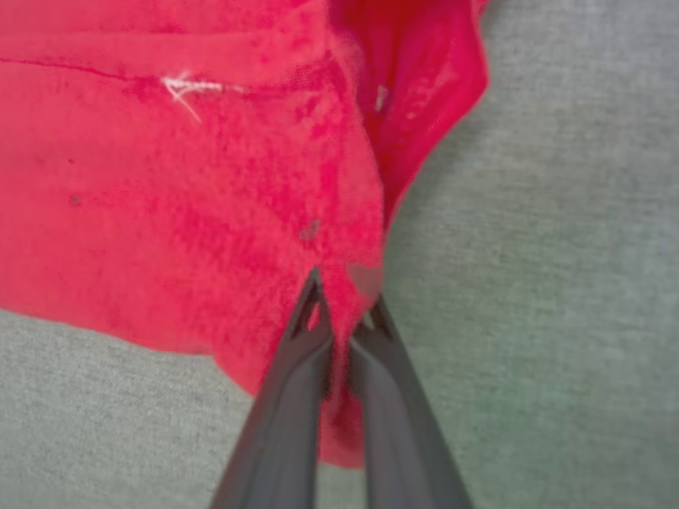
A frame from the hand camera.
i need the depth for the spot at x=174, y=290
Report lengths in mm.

Approximately 122 mm.

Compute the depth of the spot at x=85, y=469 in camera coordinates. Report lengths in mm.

Approximately 143 mm.

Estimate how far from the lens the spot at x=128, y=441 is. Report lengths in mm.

Approximately 137 mm.

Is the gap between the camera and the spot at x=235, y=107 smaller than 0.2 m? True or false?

True.

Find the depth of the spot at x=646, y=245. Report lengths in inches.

Approximately 3.9 in.

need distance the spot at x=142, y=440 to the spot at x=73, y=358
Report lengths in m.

Approximately 0.036 m.

